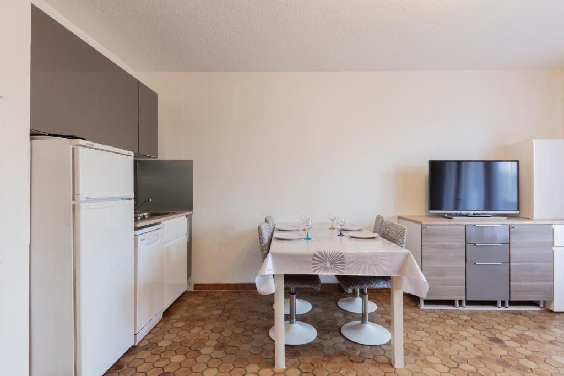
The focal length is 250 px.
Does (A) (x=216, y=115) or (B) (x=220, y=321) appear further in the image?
(A) (x=216, y=115)

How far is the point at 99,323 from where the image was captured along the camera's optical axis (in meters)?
1.58

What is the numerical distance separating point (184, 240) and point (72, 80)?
1.73 meters

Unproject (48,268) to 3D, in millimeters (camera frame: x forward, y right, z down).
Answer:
(1452, -1331, 459)

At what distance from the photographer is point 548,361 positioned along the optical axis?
5.92ft

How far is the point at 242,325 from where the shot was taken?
2297 mm

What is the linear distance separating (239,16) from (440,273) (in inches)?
120

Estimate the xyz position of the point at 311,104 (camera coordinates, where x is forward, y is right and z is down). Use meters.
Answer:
(3.12, 0.36, -1.03)

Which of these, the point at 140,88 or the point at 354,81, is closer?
the point at 140,88

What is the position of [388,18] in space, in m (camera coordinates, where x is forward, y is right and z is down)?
(2.14, 0.89, -1.43)

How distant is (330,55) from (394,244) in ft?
6.74

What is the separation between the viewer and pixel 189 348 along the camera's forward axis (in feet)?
6.43

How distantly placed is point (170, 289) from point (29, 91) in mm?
1889

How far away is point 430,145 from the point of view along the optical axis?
3.11m

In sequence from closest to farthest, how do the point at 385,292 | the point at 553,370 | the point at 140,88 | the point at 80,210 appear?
the point at 80,210 → the point at 553,370 → the point at 140,88 → the point at 385,292

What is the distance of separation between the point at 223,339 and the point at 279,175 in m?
1.78

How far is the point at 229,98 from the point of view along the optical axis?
3117mm

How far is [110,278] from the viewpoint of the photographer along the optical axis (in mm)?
1676

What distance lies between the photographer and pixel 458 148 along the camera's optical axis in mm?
3109

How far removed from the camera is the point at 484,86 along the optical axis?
311 centimetres

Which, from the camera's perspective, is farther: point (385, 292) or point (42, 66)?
point (385, 292)

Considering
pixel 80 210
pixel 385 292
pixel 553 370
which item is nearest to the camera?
pixel 80 210

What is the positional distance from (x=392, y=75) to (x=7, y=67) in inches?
135
